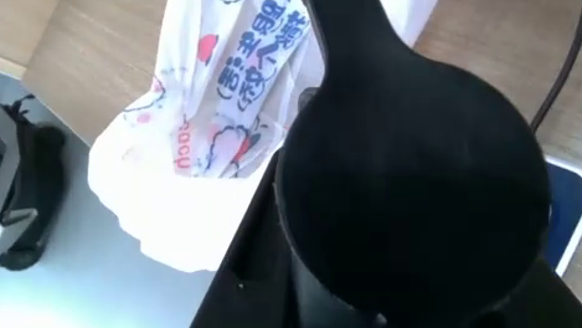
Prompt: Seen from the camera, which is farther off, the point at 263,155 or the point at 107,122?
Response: The point at 107,122 is more distant.

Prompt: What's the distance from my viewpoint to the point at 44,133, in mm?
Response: The depth is 1643 millimetres.

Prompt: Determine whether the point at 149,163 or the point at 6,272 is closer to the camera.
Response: The point at 149,163 sits closer.

